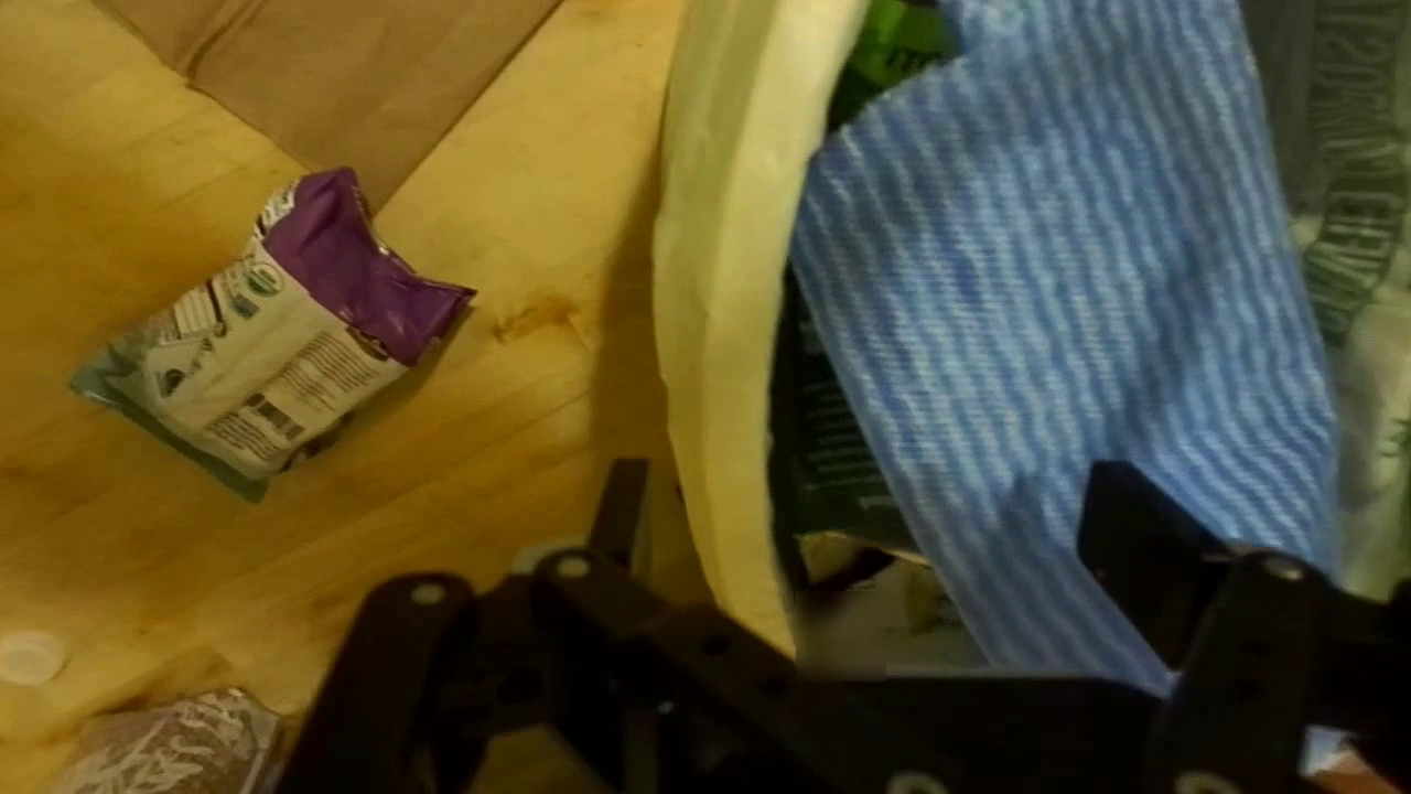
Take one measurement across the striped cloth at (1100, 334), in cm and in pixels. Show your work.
Physical size ≈ 10.8 cm
Opposite edges: (846, 395), (1303, 286)
Size in the image = √((1303 − 846)² + (395 − 286)²) = 470 px
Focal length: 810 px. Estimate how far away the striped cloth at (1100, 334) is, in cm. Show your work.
Depth = focal length × physical size ÷ size in the image = 810 × 10.8 ÷ 470 = 18.6 cm
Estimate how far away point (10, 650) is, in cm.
38.9
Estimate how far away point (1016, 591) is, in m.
0.188
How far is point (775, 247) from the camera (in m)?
0.166
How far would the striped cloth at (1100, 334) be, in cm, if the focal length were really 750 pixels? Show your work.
Depth = focal length × physical size ÷ size in the image = 750 × 10.8 ÷ 470 = 17.2 cm
